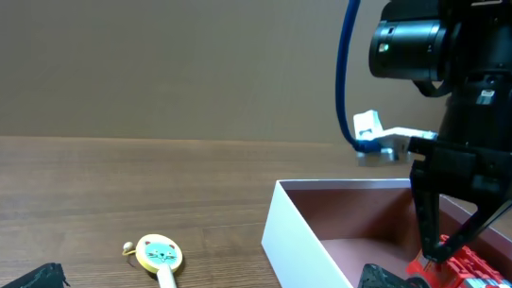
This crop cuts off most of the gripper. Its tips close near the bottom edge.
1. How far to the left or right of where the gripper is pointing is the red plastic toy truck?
Measured sideways from the fingers, the position of the red plastic toy truck is 22.1 centimeters to the right.
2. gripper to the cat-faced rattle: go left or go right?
Compared with the jaws, the cat-faced rattle is off to the left.
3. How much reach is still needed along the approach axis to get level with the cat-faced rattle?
Along where the gripper points, the separation between its tips and the cat-faced rattle is 17.2 centimeters.
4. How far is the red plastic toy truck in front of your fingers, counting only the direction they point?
Along where the gripper points, the separation between its tips and the red plastic toy truck is 12.9 centimeters.
